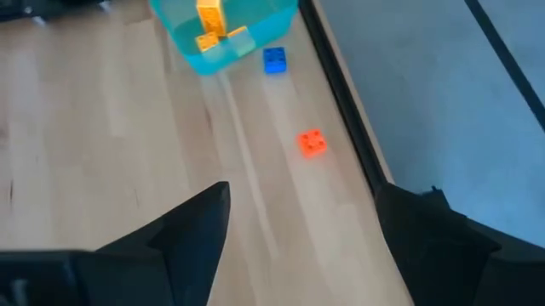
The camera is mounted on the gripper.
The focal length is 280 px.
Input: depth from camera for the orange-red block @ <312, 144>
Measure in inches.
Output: 15.1
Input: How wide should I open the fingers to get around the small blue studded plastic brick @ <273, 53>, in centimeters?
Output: 3.2
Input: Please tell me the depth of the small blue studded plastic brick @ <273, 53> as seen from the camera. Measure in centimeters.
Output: 41.9
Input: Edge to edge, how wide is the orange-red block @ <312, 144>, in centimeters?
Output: 3.6
